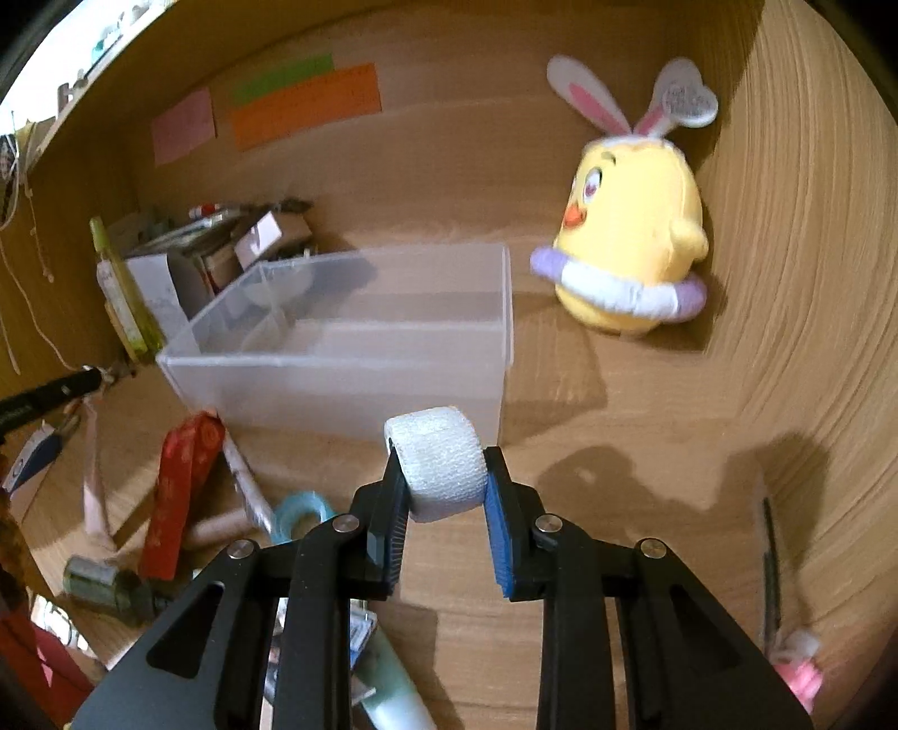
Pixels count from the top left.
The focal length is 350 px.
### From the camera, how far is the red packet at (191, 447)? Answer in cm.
~18.9 cm

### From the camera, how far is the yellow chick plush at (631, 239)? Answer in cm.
~21.0 cm

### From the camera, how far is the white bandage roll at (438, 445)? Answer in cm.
~10.6 cm

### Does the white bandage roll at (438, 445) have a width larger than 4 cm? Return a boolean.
False

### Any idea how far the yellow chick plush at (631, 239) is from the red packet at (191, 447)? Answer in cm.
~34.3 cm

